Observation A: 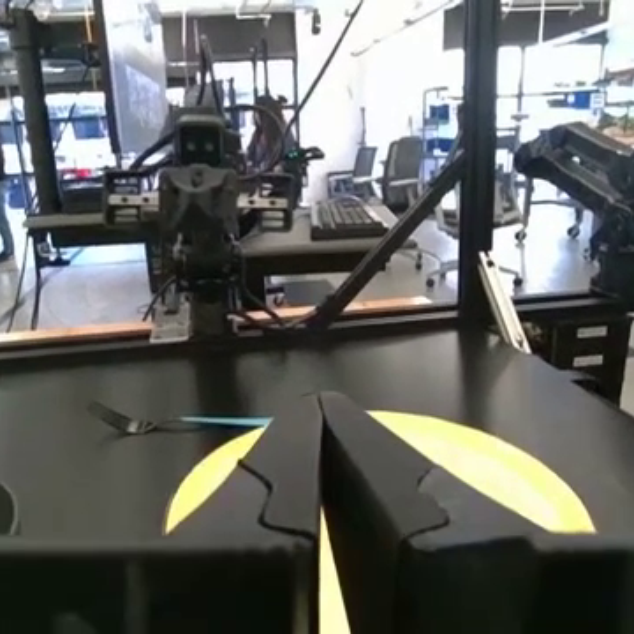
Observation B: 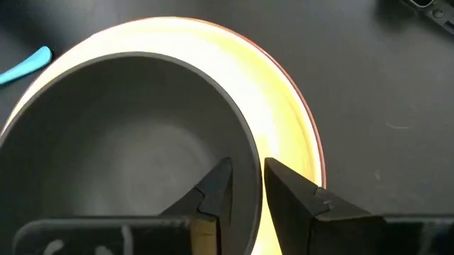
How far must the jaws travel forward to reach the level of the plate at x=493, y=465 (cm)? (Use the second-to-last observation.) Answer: I'd say 26 cm.
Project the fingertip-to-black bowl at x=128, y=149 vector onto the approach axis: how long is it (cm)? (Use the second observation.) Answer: About 5 cm.
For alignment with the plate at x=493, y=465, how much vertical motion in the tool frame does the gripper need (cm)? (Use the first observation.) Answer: 18 cm down in the tool frame.
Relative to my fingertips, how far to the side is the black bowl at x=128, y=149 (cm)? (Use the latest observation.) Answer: 8 cm left or so.
